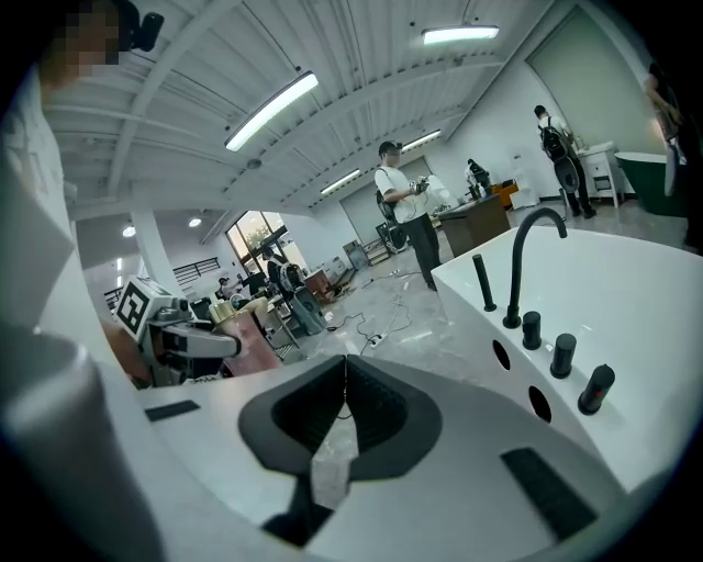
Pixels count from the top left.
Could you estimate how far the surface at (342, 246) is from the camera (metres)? Approximately 5.02 m
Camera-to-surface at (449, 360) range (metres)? Approximately 0.95 m
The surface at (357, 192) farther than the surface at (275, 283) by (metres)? Approximately 2.29 m
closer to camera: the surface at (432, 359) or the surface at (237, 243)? The surface at (432, 359)
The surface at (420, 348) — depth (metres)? Approximately 1.20 m
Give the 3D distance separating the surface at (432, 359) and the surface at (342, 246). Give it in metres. Approximately 4.36 m
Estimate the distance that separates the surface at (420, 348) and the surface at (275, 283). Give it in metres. Approximately 2.09 m
